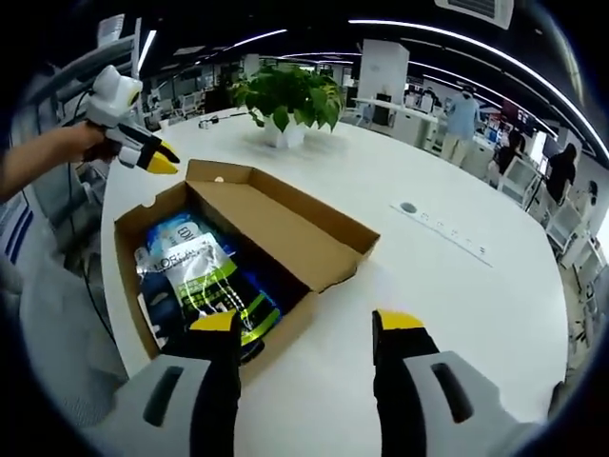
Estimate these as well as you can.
The distance between the lens and the point at column 233, row 319 is 95 mm.
In this image, the depth of the point at column 285, row 361 is roughly 187 mm.
Along the camera's viewing axis, the point at column 170, row 270 is 191 mm out.
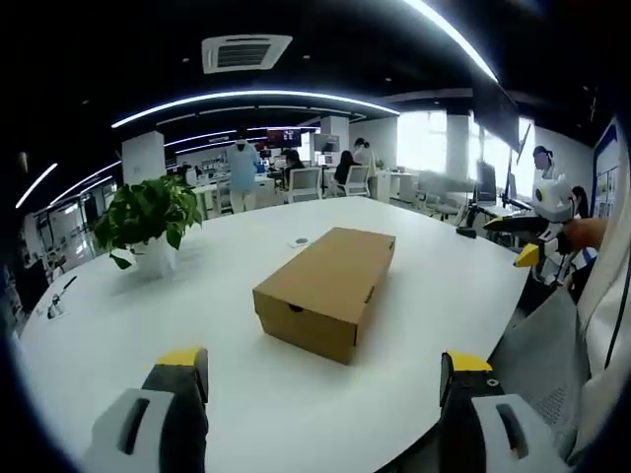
The distance between the lens and the point at column 173, row 346 is 274 mm.
In this image, the depth of the point at column 348, row 248 is roughly 401 mm.
Along the camera's viewing axis, the point at column 389, row 305 is 385 mm out.
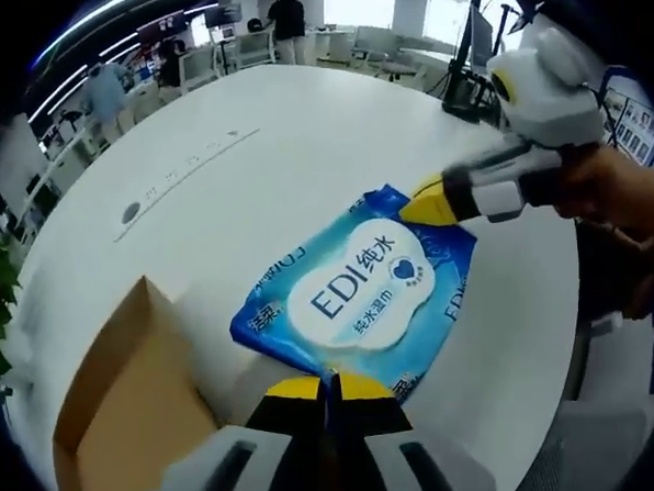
The distance between the lens and the point at column 311, row 204 is 243 mm.
In this image, the depth of the point at column 295, row 300 is roughly 141 mm.
Along the camera's viewing axis, the point at column 295, row 130 is 338 mm out.
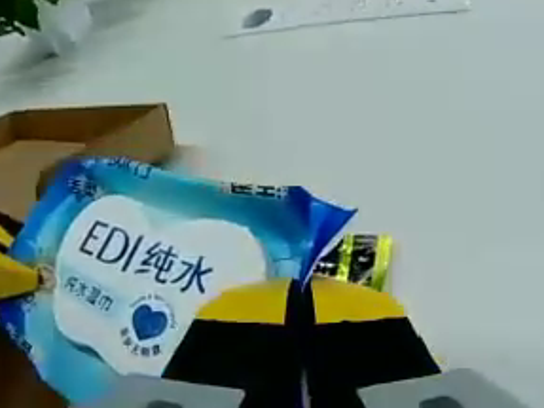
The distance between the lens and the point at column 309, row 131 is 312 mm.
In this image, the depth of the point at column 116, row 147 is roughly 276 mm.
Along the camera's viewing axis, the point at column 459, row 135 is 255 mm out.
